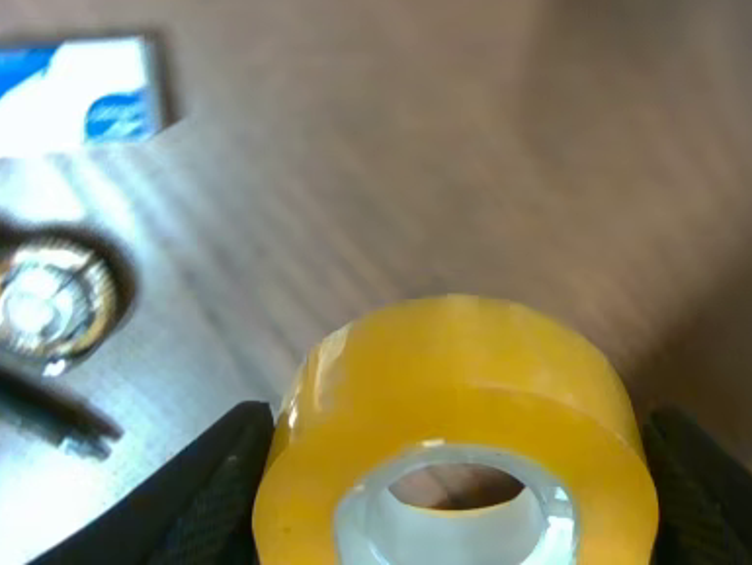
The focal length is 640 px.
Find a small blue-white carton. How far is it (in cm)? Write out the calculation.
Position in the image: (63, 96)
Opposite edges: (55, 43), (66, 150)
Size in the image = √((66 - 55)² + (150 - 43)²) = 108 px
Real size ≈ 3.3 cm
Depth = focal length · real size / size in the image = 640 · 3.3 / 108 = 19.6 cm
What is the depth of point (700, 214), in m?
0.258
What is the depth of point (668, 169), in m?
0.251
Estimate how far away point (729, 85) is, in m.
0.247
